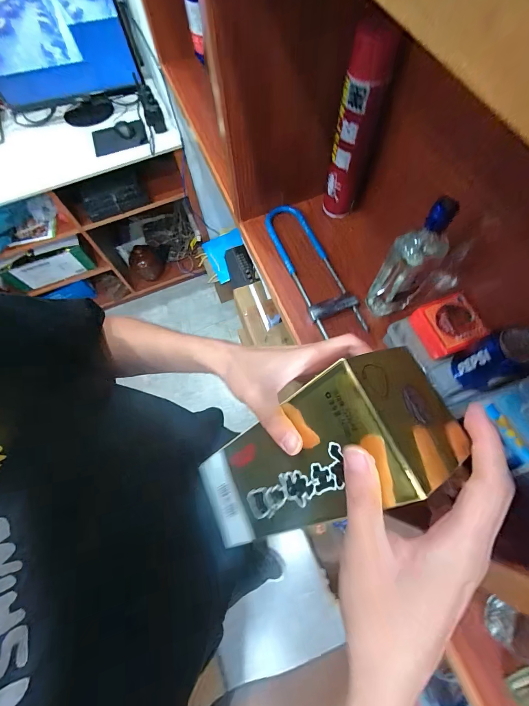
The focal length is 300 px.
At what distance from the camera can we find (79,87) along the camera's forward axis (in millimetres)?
1116

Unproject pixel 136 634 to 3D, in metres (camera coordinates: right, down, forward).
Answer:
(-0.118, 0.261, 0.281)

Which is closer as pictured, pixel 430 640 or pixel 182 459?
pixel 430 640

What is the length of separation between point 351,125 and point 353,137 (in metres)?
0.020

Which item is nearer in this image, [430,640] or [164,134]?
[430,640]

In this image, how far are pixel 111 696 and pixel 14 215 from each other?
1.504 m

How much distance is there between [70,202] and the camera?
1.222 metres

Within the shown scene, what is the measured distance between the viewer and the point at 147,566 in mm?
318

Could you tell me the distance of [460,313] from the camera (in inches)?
18.70

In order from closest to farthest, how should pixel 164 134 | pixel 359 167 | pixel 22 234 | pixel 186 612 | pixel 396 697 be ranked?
pixel 396 697 < pixel 186 612 < pixel 359 167 < pixel 164 134 < pixel 22 234

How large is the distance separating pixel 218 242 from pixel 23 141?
857mm

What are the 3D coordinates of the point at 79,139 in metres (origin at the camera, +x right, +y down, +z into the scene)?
(-0.749, -0.867, 1.229)

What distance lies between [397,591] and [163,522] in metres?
0.266

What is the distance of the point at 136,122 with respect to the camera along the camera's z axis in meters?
1.154

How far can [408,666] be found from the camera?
0.156m

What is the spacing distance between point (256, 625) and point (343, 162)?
687 mm

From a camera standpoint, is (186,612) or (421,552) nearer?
(421,552)

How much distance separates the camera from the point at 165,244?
1891mm

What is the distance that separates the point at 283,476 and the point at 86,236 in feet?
4.952

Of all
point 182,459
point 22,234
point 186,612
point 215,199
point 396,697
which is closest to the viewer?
point 396,697

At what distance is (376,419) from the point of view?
18.3cm

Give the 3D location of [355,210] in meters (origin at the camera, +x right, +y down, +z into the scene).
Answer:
(0.196, -0.308, 0.655)

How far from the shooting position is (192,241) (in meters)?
1.699
